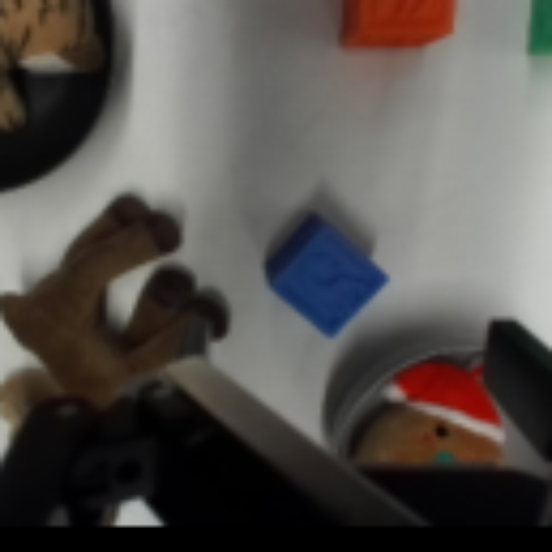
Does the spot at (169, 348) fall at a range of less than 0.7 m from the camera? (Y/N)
Y
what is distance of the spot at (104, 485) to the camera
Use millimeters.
Depth: 98 mm.
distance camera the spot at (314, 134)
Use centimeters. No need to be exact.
Around 35 cm.
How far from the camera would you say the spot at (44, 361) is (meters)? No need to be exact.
Somewhere near 0.35 m.
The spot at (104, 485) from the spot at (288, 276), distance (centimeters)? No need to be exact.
Just about 24 cm.
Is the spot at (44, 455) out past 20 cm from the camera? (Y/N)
N
